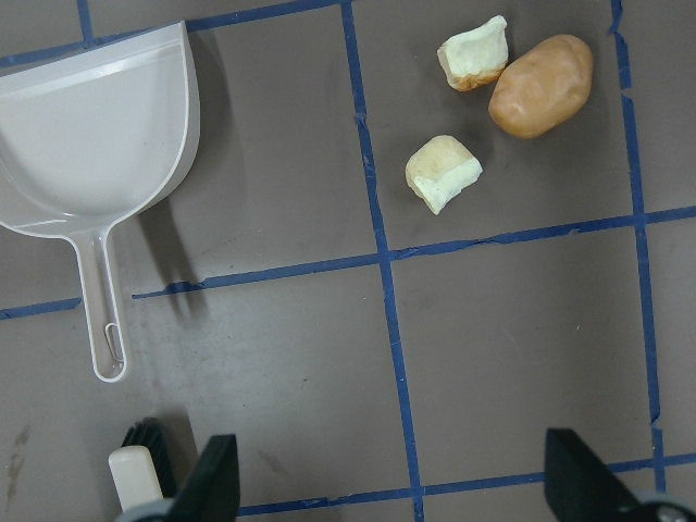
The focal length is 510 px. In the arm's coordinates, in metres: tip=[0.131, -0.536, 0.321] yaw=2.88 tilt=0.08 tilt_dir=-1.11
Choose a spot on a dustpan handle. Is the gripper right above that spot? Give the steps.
Dustpan handle: pixel (100, 293)
Spot straight below the gripper: (381, 302)
Gap right in the picture ≈ -0.236 m
Gap up in the picture ≈ 0.022 m
Picture right, in the arm's axes = (cos(yaw), sin(yaw)) = (cos(2.88), sin(2.88)) = (-0.966, 0.259)
Picture up, in the arm's axes = (-sin(yaw), cos(yaw)) = (-0.259, -0.966)
Move = gap right × picture right + gap up × picture up = -0.236 × (-0.966, 0.259) + 0.022 × (-0.259, -0.966) = (0.222, -0.082) m
New position = tip + move = (0.131, -0.536) + (0.222, -0.082) = (0.353, -0.618) m
Length of the move = √(0.222² + (-0.082)²) = 0.237 m
Lined up (within 0.02 m)? 0.237 ≥ 0.02, so no
